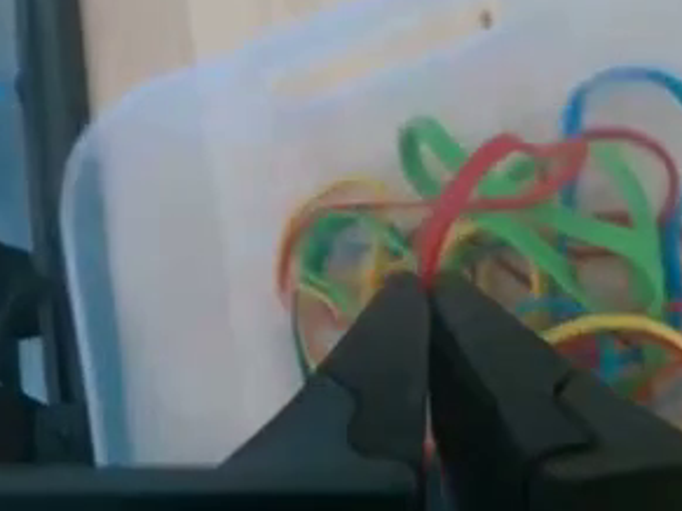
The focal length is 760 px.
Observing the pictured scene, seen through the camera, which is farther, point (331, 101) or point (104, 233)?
point (104, 233)

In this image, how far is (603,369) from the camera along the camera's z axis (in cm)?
16.2

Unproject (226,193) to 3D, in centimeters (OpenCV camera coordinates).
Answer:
(-3.6, -2.0, 23.8)

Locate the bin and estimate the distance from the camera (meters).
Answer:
[183, 169], 0.246 meters

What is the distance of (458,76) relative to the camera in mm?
207

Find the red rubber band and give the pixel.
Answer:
(441, 228)

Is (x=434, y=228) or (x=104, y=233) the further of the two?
(x=104, y=233)

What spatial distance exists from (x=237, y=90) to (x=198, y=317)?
7.2 centimetres

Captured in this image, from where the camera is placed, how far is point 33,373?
0.837ft

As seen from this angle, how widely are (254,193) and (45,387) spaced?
0.097 meters

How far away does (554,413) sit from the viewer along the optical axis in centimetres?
6.7

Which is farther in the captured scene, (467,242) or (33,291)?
(33,291)

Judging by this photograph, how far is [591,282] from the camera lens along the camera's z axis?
17.0 centimetres

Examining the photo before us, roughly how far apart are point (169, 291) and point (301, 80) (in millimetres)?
79

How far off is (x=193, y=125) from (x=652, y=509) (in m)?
0.219

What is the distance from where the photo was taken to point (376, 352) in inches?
3.08

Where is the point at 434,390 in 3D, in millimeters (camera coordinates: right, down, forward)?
(11, 15, 87)

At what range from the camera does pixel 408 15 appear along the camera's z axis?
214 mm

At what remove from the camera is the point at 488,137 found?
203 mm
